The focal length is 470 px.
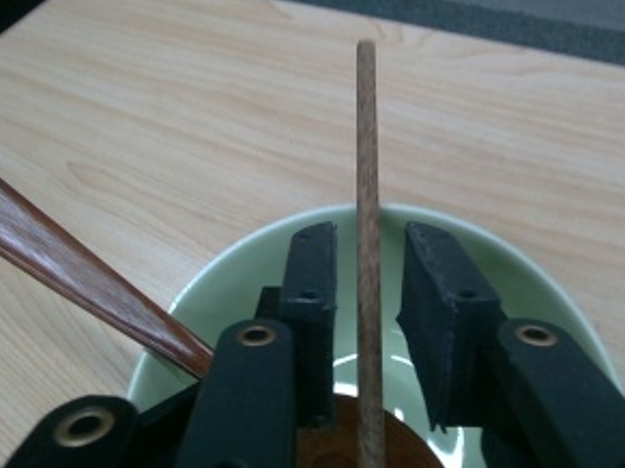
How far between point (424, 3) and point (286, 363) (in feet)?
4.725

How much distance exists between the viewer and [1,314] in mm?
227

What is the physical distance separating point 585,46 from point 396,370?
1.240m

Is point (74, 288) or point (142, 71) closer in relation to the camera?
point (74, 288)

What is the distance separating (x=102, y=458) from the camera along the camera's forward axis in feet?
0.178

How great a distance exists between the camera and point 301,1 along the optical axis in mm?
1398

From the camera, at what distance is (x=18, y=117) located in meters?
0.309

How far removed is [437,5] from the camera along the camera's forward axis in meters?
1.285

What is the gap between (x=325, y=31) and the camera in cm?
30.8

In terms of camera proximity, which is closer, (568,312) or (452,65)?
(568,312)

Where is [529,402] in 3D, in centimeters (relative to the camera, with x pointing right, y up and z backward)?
(2.8, -2.2, -5.9)

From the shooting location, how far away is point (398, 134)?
24.9 cm

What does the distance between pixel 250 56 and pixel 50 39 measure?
0.167 metres

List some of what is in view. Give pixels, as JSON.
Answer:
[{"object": "chopstick", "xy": [368, 136]}]

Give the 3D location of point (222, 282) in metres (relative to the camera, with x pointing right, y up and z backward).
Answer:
(-0.027, -0.015, -0.143)

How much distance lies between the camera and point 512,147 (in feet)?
0.762

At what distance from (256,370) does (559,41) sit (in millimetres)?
1333

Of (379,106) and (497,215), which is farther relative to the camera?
(379,106)
